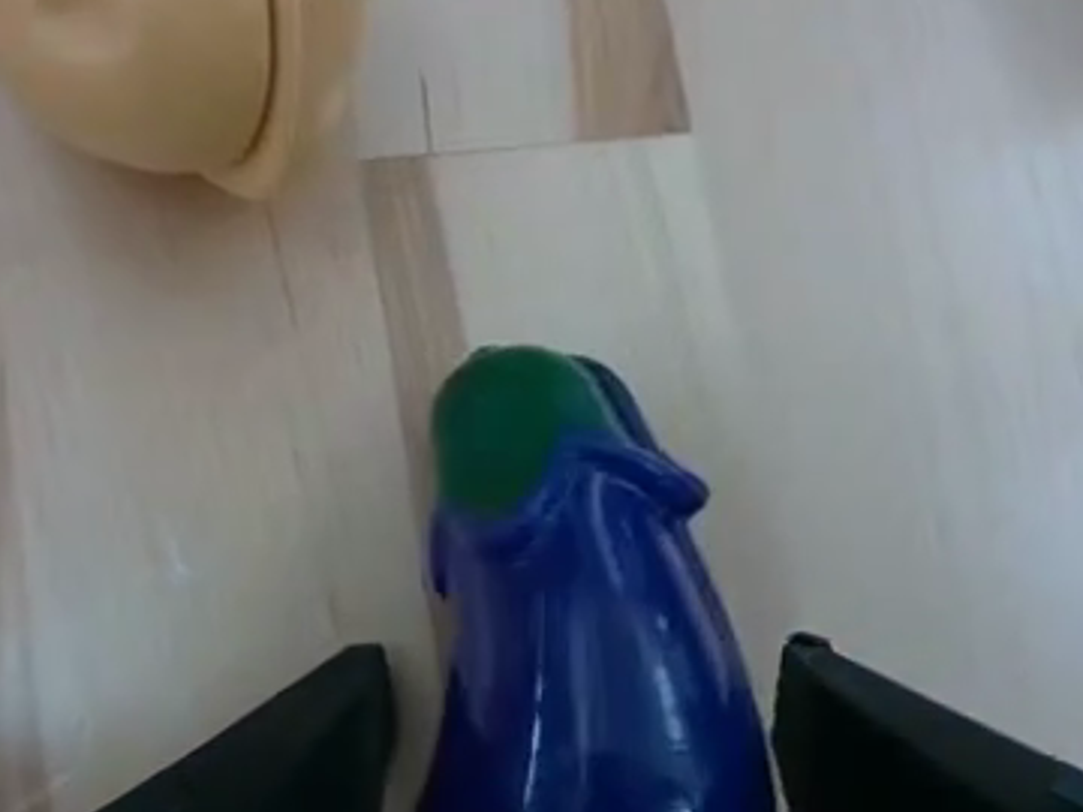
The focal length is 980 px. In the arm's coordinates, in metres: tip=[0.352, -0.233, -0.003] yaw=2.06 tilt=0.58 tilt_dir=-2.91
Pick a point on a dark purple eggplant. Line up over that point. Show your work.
Dark purple eggplant: at (576, 780)
Going straight down, the gripper lands at: (569, 688)
Offset right in the picture ≈ -0.006 m
Offset up in the picture ≈ -0.008 m
Picture right, in the arm's axes = (cos(yaw), sin(yaw)) = (cos(2.06), sin(2.06)) = (-0.470, 0.883)
Picture up, in the arm's axes = (-sin(yaw), cos(yaw)) = (-0.883, -0.470)
Move = offset right · picture right + offset up · picture up = -0.006 · (-0.470, 0.883) + (-0.008) · (-0.883, -0.470) = (0.010, -0.002) m
New position = tip + move = (0.352, -0.233) + (0.010, -0.002) = (0.362, -0.235) m
Length of the move = √(0.010² + (-0.002)²) = 0.010 m
Lined up before the move (within 0.02 m)? 0.010 < 0.02, so yes
